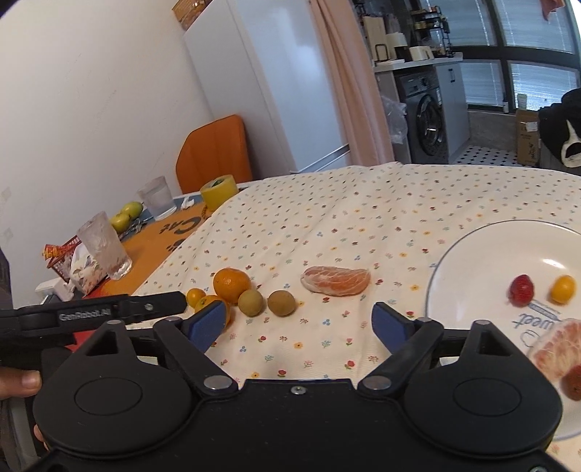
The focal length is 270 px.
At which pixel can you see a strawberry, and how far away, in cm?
[522,289], 16.3 cm

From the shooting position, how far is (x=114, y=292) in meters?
0.416

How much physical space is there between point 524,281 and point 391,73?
1501 millimetres

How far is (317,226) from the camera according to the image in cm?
36.8

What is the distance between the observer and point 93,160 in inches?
37.47

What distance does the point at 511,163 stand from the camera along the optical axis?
1.686m

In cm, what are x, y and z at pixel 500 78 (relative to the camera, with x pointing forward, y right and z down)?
(162.7, 185.4, -148.8)

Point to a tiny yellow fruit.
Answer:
(562, 289)

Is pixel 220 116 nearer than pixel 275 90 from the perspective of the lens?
No

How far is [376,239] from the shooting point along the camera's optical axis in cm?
31.4

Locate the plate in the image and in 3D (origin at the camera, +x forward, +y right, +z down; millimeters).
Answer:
[472,261], at (203, 151, 19)

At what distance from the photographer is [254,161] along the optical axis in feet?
3.930

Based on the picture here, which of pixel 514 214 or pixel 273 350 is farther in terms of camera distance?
pixel 514 214

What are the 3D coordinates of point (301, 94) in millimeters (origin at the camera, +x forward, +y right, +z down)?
(972, 9, -581)

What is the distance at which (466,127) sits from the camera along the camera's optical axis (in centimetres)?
204.6

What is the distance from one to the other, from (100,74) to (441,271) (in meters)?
1.484

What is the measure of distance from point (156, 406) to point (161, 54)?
152.4cm

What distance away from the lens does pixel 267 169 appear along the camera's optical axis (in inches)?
45.42

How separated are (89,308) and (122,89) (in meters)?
1.336

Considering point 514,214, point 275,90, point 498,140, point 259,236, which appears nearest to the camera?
point 514,214
